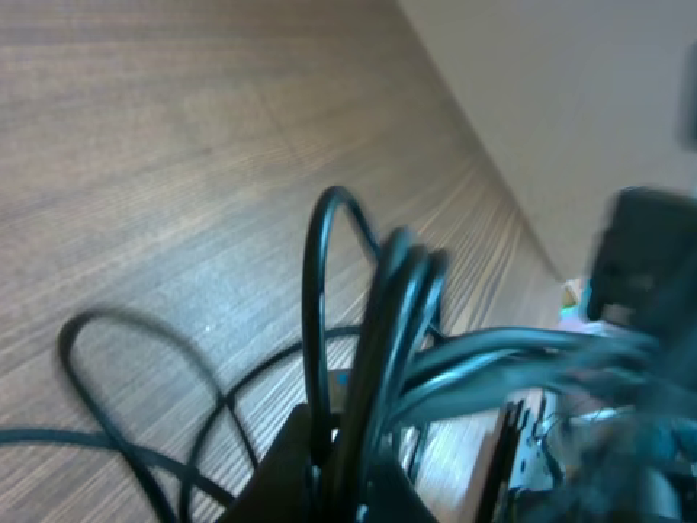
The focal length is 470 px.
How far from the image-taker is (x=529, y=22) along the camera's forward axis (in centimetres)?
72.8

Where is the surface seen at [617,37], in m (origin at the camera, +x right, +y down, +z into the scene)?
(0.387, -0.323, 0.684)

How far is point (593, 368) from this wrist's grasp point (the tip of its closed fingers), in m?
0.080

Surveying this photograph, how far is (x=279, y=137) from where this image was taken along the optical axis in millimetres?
432

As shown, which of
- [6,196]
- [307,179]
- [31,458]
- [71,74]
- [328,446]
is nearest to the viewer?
[328,446]

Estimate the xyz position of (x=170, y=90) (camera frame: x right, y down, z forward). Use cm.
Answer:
(-13.7, -13.1, 35.7)

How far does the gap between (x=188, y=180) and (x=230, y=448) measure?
18.5 cm

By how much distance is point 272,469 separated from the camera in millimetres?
66

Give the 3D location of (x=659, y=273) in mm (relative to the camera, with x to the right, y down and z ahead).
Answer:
(108, 4, 165)

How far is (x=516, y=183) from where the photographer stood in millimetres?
837

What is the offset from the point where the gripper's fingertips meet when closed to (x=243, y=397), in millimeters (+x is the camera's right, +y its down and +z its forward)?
(-65, 54, 209)

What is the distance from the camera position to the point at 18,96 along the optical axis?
0.885ft

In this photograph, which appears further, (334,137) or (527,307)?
(527,307)

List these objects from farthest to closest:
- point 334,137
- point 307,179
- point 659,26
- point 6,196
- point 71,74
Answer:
point 659,26, point 334,137, point 307,179, point 71,74, point 6,196

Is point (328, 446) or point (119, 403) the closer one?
point (328, 446)

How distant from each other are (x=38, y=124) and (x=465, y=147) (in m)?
0.621

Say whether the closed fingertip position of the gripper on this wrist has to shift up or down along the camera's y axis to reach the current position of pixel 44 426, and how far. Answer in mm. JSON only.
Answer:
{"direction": "down", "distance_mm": 45}

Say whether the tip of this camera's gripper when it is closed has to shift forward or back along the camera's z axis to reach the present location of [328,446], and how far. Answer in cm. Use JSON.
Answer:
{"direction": "back", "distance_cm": 1.9}

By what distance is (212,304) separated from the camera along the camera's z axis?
31.4 centimetres

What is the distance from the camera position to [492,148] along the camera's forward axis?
0.831 meters

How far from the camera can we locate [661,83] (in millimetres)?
682

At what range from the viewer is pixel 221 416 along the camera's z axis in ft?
0.947

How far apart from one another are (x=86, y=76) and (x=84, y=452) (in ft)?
0.780

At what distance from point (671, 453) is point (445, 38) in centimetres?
68.0

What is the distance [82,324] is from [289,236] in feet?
0.592

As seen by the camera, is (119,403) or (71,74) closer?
(119,403)

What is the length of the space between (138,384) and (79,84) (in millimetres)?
199
